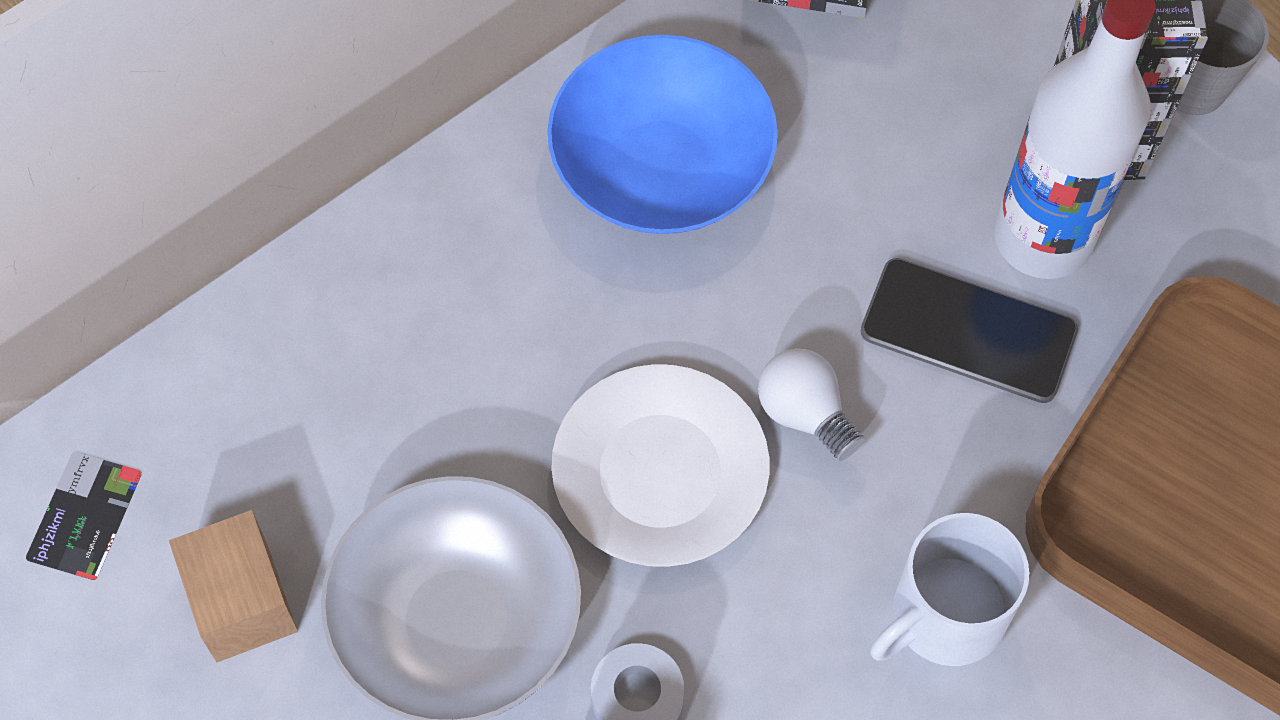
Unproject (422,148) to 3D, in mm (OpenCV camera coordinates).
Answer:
(-167, -163, 1604)

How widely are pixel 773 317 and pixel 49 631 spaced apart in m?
0.562

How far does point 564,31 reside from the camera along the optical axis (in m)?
1.901

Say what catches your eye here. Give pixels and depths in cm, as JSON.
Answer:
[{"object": "phone", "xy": [969, 330], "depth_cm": 153.2}, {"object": "bowl", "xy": [451, 599], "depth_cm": 144.7}]

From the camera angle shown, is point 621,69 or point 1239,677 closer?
point 1239,677

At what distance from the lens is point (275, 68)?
1.633 m

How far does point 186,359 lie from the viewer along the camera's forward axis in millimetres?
1528

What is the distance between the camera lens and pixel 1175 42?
142.4 cm

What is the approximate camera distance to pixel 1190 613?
144.6 cm

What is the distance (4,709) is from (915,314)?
70.0 centimetres

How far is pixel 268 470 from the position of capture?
1.492m

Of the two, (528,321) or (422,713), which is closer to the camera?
(422,713)

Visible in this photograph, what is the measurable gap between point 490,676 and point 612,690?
8.5cm

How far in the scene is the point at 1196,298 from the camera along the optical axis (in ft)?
5.059

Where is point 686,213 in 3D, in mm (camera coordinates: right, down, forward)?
(35, -110, 1572)

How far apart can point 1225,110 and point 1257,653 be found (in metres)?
0.439

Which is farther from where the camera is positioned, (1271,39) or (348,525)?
(1271,39)

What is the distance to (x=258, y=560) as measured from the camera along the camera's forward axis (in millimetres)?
1398
